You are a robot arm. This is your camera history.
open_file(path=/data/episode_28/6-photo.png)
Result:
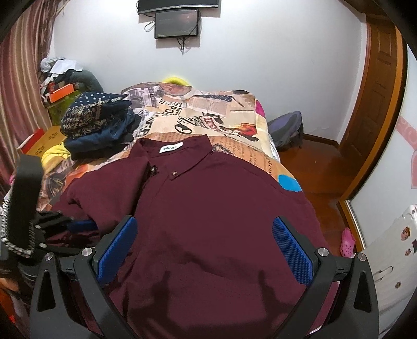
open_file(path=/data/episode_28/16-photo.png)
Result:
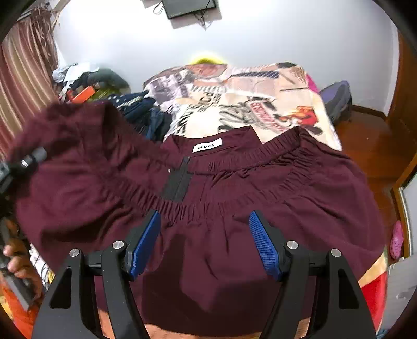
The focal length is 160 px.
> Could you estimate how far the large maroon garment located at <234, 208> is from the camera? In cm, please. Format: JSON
{"answer_cm": 20.2}
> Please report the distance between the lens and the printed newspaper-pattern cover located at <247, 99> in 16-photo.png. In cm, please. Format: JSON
{"answer_cm": 51.0}
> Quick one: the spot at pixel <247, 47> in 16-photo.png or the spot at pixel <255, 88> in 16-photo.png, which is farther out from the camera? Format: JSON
{"answer": "spot at pixel <247, 47> in 16-photo.png"}
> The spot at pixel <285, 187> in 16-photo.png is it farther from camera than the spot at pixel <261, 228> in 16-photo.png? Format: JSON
{"answer": true}
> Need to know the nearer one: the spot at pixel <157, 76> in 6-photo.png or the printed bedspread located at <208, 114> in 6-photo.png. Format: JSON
{"answer": "printed bedspread located at <208, 114> in 6-photo.png"}
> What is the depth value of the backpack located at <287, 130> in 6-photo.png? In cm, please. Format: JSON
{"answer_cm": 129.7}
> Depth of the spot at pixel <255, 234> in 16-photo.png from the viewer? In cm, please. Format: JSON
{"answer_cm": 9.9}
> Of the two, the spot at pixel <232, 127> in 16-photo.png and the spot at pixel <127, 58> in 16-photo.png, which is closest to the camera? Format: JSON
{"answer": "spot at pixel <232, 127> in 16-photo.png"}
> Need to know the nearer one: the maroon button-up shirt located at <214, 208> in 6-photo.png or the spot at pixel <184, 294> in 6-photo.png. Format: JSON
{"answer": "spot at pixel <184, 294> in 6-photo.png"}
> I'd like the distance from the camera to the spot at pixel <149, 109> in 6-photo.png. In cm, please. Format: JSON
{"answer_cm": 62.6}
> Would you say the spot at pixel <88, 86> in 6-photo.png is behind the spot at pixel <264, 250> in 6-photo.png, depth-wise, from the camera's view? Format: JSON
{"answer": true}
